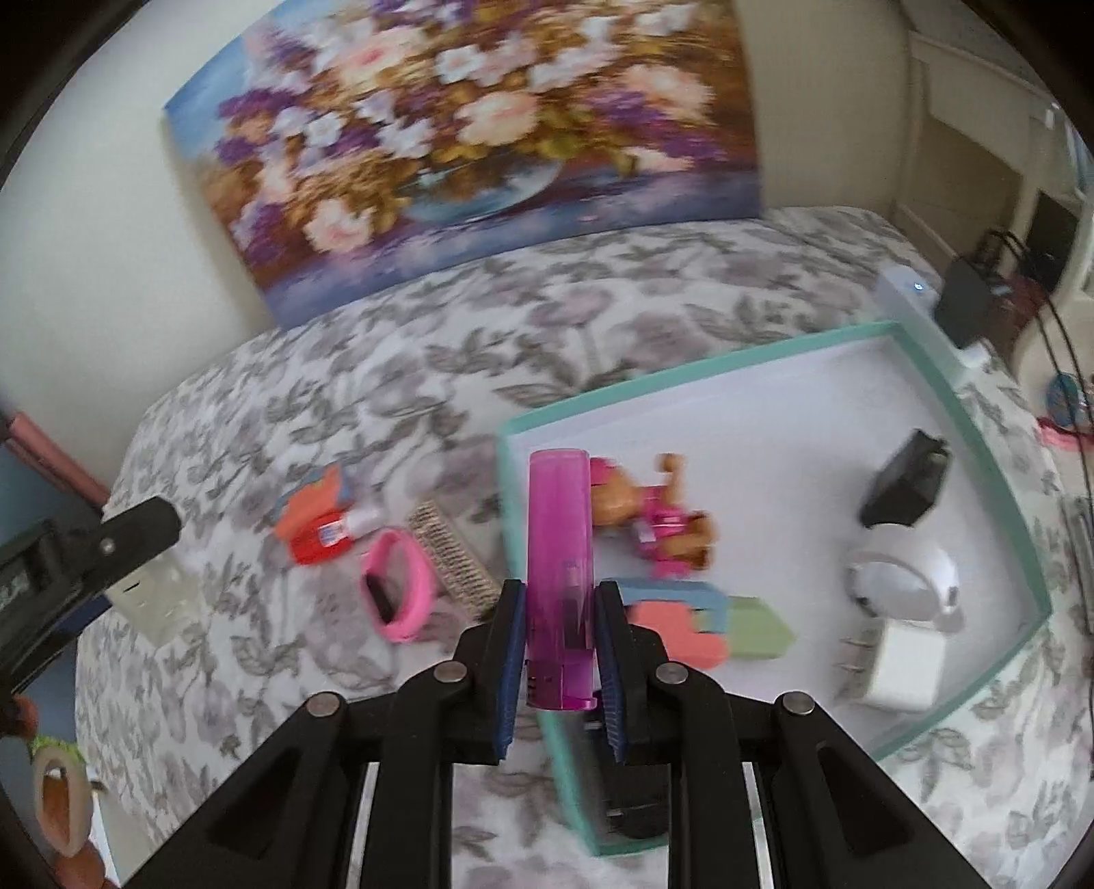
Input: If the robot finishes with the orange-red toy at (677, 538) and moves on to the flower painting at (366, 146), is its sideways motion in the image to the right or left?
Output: left
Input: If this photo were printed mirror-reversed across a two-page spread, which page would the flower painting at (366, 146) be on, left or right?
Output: right
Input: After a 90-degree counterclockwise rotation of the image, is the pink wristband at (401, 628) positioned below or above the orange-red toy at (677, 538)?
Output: below
